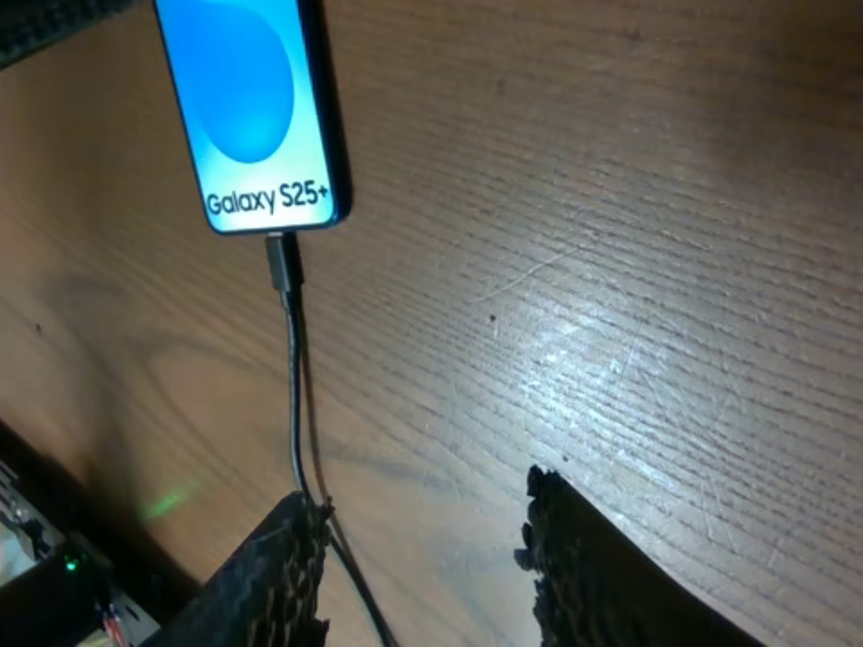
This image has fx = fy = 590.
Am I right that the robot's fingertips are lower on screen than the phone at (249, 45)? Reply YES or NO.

YES

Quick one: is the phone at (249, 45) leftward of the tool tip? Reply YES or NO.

YES

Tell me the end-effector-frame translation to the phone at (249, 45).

5.6 centimeters to the left, 7.4 centimeters up, 15.5 centimeters forward

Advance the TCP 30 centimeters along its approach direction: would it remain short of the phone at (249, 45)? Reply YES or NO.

NO

